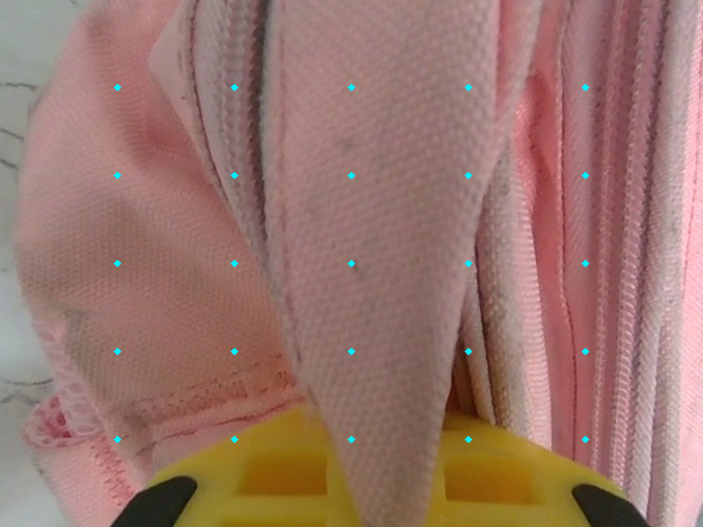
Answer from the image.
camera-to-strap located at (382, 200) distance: 0.06 meters
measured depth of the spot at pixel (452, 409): 0.08 meters
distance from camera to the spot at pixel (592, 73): 0.08 meters
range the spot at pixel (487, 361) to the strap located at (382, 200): 0.03 meters
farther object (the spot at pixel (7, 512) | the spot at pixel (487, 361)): the spot at pixel (7, 512)
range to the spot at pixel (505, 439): 0.07 meters
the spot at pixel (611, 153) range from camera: 0.08 meters
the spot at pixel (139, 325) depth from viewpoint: 0.10 meters
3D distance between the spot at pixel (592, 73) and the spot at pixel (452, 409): 0.05 meters
